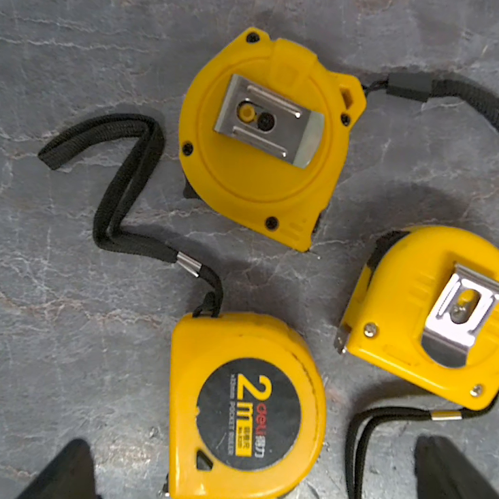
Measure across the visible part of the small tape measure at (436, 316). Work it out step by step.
True span ~ 5.3 cm
Edges: (408, 380), (474, 234)
Apparent span = sqrt((474 - 408)**2 + (380 - 234)**2) = 160 px
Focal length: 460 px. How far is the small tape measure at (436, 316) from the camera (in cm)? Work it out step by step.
Depth = focal length * true span / apparent span = 460 * 5.3 / 160 = 15.2 cm
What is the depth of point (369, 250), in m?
0.18
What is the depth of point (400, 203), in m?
0.18
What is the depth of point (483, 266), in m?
0.16
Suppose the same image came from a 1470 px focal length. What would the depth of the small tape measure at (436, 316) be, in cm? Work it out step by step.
Depth = focal length * true span / apparent span = 1470 * 5.3 / 160 = 48.7 cm
